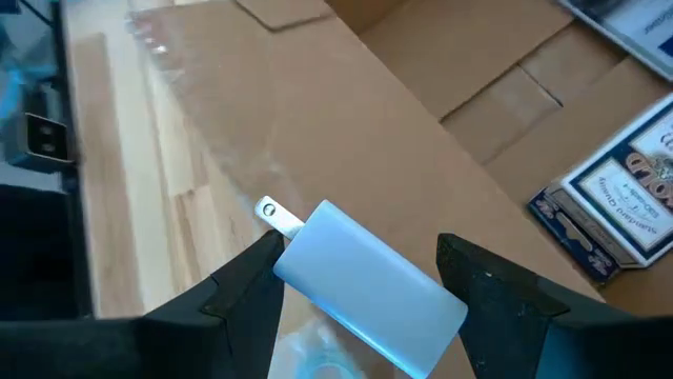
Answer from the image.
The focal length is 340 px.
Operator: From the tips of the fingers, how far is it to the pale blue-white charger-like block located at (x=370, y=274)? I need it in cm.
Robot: 2.3 centimetres
